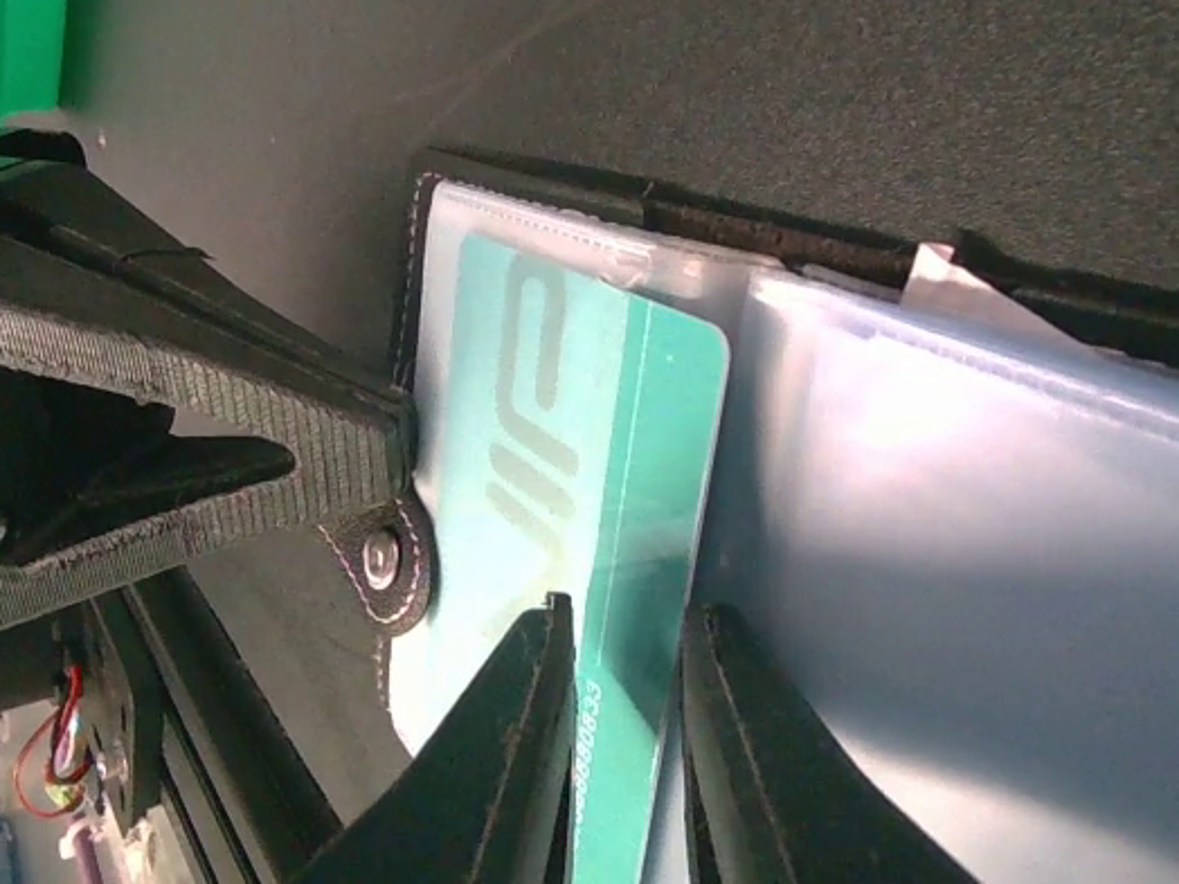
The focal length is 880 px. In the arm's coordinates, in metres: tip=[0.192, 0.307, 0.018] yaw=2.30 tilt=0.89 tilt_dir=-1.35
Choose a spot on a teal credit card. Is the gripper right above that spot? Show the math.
Teal credit card: pixel (583, 388)
Spot straight below the gripper: (643, 647)
Gap right in the picture ~ -0.009 m
Gap up in the picture ~ 0.028 m
Picture right, in the arm's axes = (cos(yaw), sin(yaw)) = (cos(2.30), sin(2.30)) = (-0.666, 0.746)
Picture up, in the arm's axes = (-sin(yaw), cos(yaw)) = (-0.746, -0.666)
Move = gap right * picture right + gap up * picture up = -0.009 * (-0.666, 0.746) + 0.028 * (-0.746, -0.666) = (-0.015, -0.025) m
New position = tip + move = (0.192, 0.307) + (-0.015, -0.025) = (0.177, 0.282) m
Distance to move = sqrt((-0.015)**2 + (-0.025)**2) = 0.029 m
Lined up (within 0.02 m)? 0.029 >= 0.02, so no
